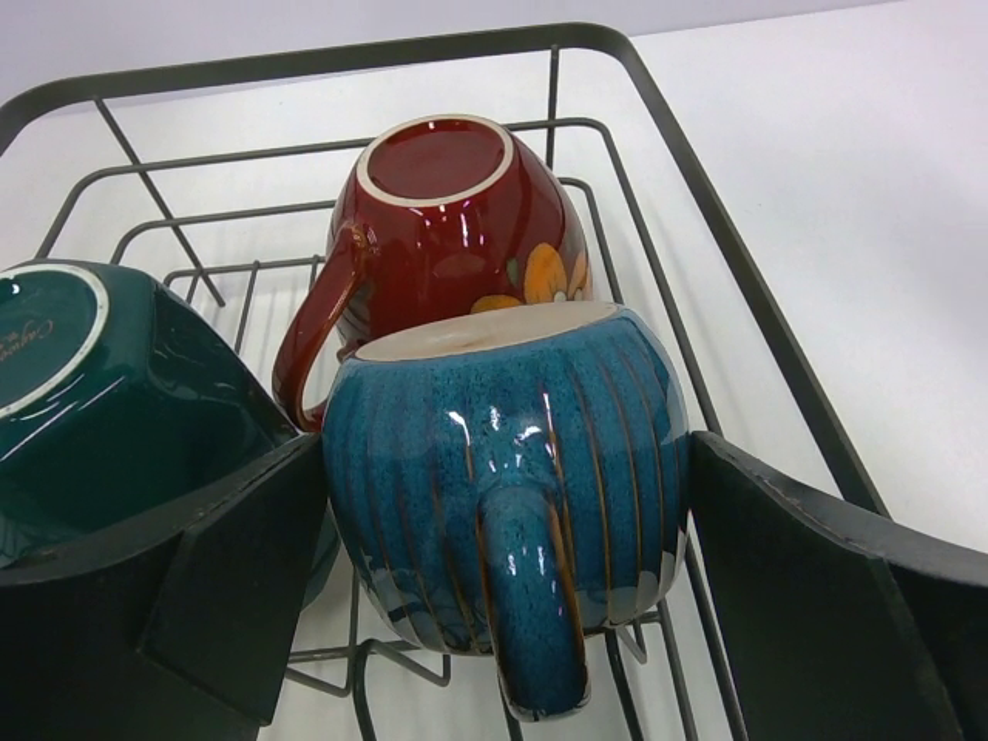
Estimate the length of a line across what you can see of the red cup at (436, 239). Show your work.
Real size ≈ 10.2 cm
Edges: (301, 305), (558, 181)
Size in pixels = √((558 − 301)² + (305 − 181)²) = 285 px
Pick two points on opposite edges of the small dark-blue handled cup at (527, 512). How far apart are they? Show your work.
Real size ≈ 7.1 cm
Edges: (345, 543), (684, 486)
Size in pixels = √((684 − 345)² + (543 − 486)²) = 344 px
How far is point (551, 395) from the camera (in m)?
0.113
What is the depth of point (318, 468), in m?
0.139
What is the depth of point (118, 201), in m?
0.389
